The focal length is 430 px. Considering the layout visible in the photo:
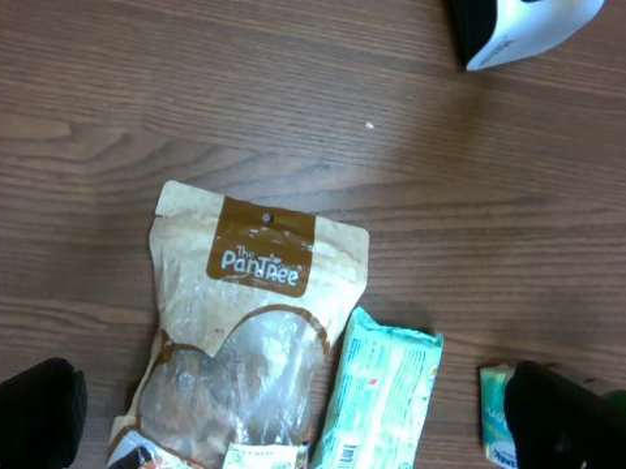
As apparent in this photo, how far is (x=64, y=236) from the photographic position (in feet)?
0.918

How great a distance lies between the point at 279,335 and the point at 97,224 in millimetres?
148

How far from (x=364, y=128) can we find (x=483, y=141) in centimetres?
10.3

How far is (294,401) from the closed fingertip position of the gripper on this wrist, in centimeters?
21.3

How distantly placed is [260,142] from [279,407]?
188mm

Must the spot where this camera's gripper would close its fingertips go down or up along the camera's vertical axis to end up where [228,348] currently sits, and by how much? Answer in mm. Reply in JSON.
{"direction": "down", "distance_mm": 41}

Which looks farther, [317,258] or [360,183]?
[360,183]

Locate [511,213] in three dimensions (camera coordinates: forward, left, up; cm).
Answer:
(36.3, -16.4, 1.8)

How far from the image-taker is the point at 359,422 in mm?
307

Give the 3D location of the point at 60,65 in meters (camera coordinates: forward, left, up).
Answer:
(0.279, 0.174, 0.117)

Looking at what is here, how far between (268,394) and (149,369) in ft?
0.264

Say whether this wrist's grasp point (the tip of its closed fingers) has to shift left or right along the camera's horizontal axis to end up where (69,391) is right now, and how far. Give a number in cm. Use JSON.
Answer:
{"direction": "left", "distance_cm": 4.5}

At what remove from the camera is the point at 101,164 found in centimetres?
28.5

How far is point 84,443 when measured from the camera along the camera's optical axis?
28.4 cm

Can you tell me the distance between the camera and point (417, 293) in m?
0.343

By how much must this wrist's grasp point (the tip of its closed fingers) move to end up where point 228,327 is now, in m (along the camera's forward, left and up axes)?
(0.179, 0.047, -0.027)

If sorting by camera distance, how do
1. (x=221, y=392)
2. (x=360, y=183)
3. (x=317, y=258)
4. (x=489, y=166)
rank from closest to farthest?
(x=221, y=392) < (x=317, y=258) < (x=360, y=183) < (x=489, y=166)

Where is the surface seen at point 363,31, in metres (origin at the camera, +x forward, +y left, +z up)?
(0.332, -0.039, 0.157)

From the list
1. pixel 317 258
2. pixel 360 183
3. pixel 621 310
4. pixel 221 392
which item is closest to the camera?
pixel 221 392

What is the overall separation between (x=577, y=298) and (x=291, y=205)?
0.862ft

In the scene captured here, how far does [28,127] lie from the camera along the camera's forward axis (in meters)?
0.274

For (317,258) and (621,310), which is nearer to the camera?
(317,258)

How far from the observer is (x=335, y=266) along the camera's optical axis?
1.001 feet

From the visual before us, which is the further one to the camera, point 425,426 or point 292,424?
point 425,426

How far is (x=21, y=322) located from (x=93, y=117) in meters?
0.149

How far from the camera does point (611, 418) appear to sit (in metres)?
0.071

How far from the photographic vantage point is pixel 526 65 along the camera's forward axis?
367mm
